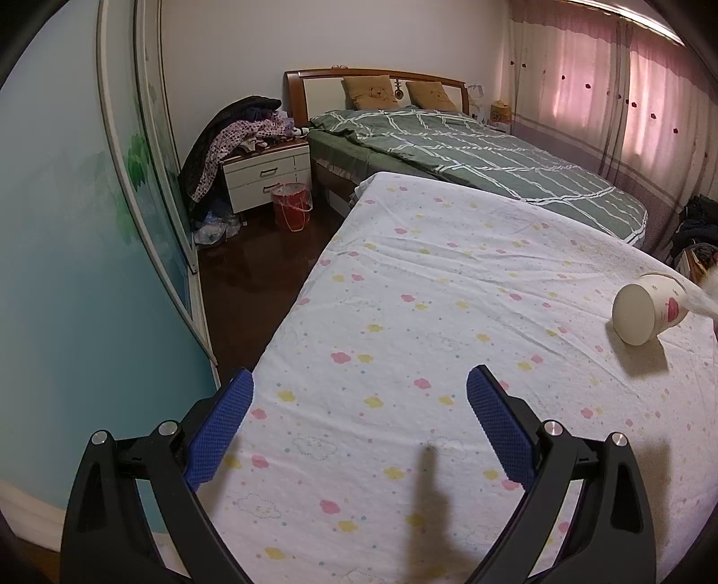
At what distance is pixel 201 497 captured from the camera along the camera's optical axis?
0.096 metres

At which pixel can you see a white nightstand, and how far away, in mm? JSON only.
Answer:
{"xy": [267, 175], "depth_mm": 1561}

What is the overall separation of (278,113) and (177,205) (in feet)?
2.943

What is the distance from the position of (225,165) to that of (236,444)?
168.8 cm

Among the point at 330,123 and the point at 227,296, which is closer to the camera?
the point at 227,296

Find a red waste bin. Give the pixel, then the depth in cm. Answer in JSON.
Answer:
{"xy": [292, 206], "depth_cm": 153.2}

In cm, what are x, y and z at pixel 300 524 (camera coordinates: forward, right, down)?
(9.3, -2.6, 10.5)

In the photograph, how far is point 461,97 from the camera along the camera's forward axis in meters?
2.181

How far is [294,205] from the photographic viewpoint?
1.537 meters

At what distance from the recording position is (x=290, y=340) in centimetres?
17.0

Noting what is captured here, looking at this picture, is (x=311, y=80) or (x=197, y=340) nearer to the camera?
(x=197, y=340)

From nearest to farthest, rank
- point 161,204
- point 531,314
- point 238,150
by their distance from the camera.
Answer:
1. point 531,314
2. point 161,204
3. point 238,150

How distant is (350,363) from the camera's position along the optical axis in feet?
0.521

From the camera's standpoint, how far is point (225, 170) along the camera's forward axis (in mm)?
1410

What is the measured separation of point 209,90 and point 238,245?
117.9cm

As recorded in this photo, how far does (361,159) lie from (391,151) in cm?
16.0

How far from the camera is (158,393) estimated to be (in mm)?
418

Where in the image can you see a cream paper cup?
(645, 310)

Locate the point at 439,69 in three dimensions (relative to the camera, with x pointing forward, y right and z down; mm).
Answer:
(1936, 823, -2220)

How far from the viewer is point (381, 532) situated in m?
0.091
